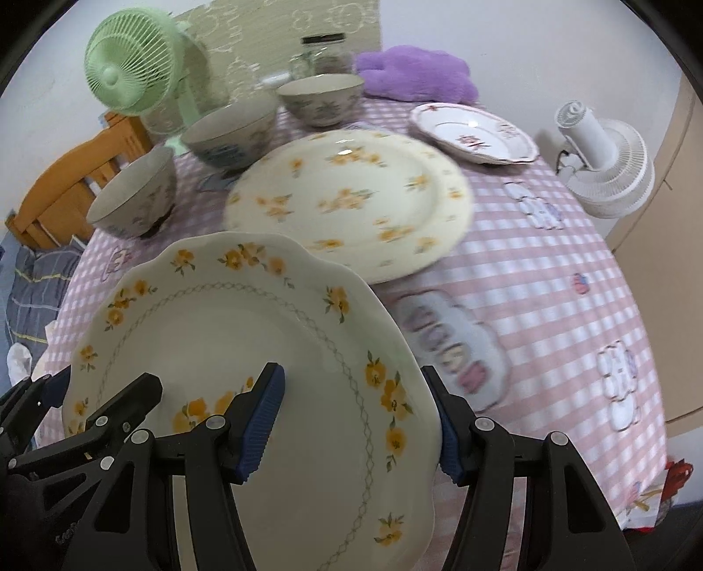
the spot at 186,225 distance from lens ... 25 centimeters
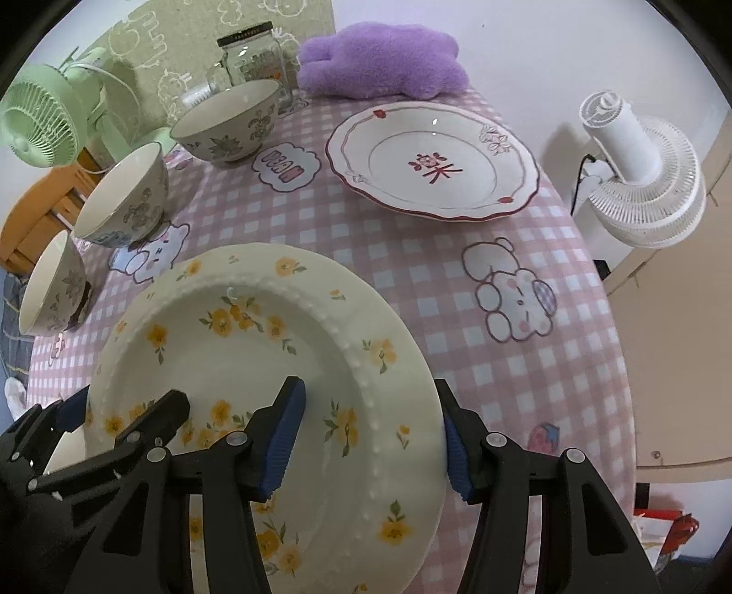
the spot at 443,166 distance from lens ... 22 centimeters
